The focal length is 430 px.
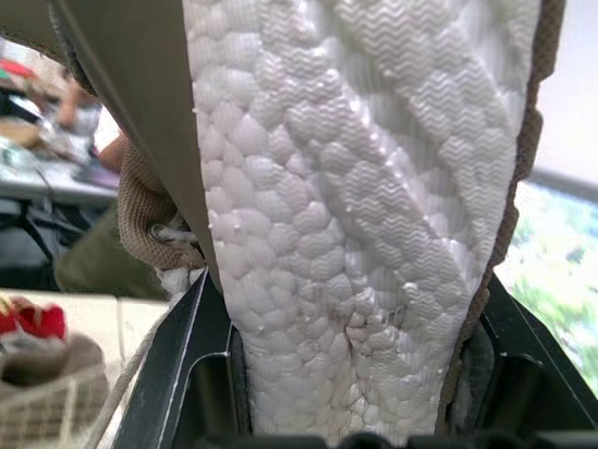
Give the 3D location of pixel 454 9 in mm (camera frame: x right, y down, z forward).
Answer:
(23, -32, 64)

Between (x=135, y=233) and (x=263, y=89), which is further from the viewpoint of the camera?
(x=135, y=233)

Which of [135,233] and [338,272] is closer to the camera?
[338,272]

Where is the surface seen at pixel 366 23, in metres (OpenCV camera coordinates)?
(0.010, -0.030, 0.064)

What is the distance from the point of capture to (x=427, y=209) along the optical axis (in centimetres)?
5.8

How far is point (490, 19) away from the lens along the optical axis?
0.065 metres

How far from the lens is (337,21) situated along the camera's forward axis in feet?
0.209

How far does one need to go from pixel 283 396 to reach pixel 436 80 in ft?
0.181

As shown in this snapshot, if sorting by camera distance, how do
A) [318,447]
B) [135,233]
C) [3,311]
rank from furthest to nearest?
[3,311] > [135,233] > [318,447]

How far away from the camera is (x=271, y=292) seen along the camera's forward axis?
0.204 feet

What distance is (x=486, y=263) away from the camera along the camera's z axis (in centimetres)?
6.4

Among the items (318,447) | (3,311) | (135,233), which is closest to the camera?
(318,447)

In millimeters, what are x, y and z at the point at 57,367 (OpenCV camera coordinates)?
(-217, 128, 378)

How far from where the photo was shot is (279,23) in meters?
0.063

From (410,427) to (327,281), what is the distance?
32 mm

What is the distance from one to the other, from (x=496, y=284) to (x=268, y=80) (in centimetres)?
5.2

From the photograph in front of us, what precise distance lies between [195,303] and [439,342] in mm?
40

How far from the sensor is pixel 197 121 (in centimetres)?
6.1

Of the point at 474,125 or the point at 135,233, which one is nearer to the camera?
the point at 474,125

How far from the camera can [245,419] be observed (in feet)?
0.230

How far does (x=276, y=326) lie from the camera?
0.210 feet

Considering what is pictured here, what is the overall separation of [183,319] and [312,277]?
2.3 centimetres
